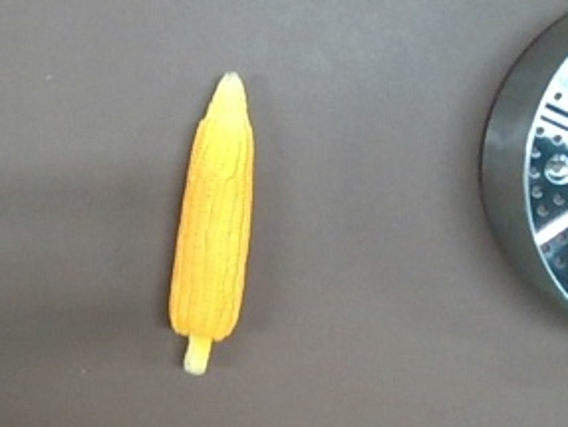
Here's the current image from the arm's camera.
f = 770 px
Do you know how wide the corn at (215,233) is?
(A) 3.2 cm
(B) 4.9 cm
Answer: B
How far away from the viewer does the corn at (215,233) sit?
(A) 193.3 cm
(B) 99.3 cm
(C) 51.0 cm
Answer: C
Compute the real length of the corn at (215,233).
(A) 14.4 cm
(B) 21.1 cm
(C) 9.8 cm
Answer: B
